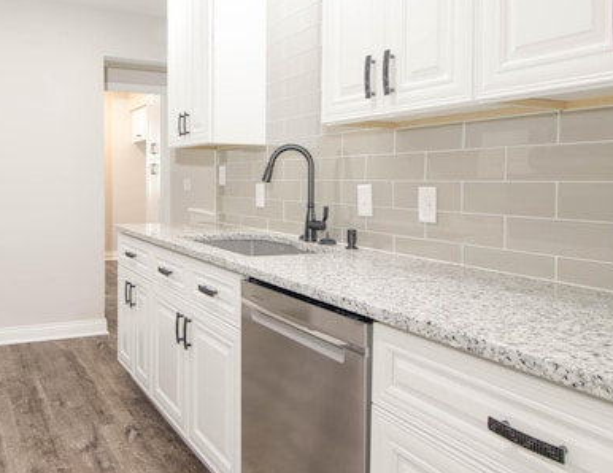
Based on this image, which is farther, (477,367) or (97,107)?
(97,107)

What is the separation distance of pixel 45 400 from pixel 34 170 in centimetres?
182

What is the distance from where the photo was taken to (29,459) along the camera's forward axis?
2.43 m

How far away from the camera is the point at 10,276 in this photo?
162 inches

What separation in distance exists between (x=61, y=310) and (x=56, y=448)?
195 cm

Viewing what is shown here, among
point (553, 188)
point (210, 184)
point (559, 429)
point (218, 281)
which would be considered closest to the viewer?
point (559, 429)

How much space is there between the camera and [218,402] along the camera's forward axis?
6.84 feet

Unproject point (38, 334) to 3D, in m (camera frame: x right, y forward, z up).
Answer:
(-1.96, 4.21, -0.71)

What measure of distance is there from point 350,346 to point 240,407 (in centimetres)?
70

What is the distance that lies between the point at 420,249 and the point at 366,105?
556mm

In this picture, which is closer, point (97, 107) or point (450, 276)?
point (450, 276)

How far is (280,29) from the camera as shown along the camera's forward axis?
2932 mm

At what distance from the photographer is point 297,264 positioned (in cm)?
190

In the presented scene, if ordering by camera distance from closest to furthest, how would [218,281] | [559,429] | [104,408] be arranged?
1. [559,429]
2. [218,281]
3. [104,408]

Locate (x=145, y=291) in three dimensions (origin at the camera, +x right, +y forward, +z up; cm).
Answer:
(-80, 288, -27)

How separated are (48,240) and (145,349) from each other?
180 cm

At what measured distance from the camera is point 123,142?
8.26 m

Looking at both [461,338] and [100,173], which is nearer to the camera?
[461,338]

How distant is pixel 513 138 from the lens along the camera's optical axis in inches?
67.2

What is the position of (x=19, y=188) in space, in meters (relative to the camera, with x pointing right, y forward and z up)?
(-2.08, 4.10, 0.35)

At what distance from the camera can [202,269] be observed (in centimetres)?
218

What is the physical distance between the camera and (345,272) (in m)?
1.75

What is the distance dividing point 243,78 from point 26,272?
234cm
